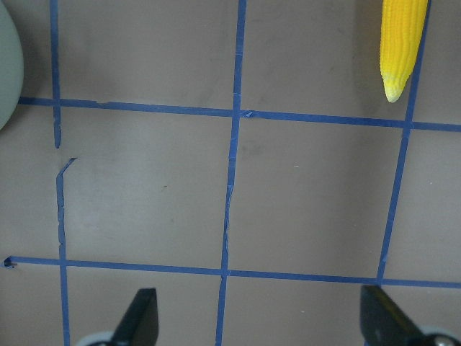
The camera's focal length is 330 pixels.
- I need the approach-axis distance from the fingertips to the corn at (x=401, y=44).
A: 11.4 centimeters
B: 16.9 centimeters
C: 25.3 centimeters
D: 37.7 centimeters
- C: 25.3 centimeters
- what's the side-to-side gap from the fingers to the corn at (x=401, y=44)
A: left: 18.4 centimeters
B: right: 18.4 centimeters
- B: right: 18.4 centimeters
